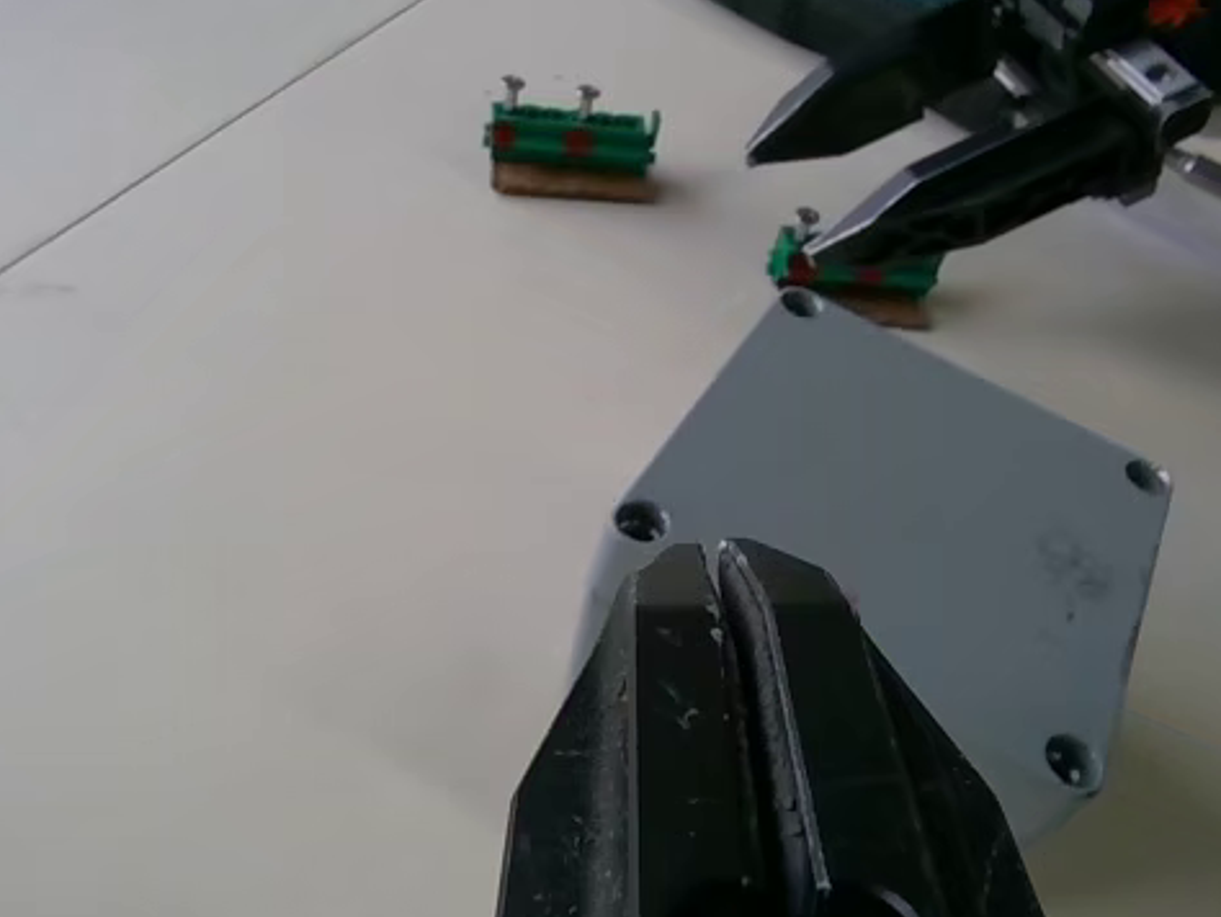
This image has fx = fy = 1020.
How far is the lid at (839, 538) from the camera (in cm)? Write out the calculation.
Physical size ≈ 7.9 cm
Edge pixels: (646, 466), (1134, 648)
Apparent size = sqrt((1134 - 646)^2 + (648 - 466)^2) = 521 px
Depth = focal length * physical size / apparent size = 1020 * 7.9 / 521 = 15.5 cm
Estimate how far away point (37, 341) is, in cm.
22.7
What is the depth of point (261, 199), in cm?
26.9
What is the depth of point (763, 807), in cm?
6.4
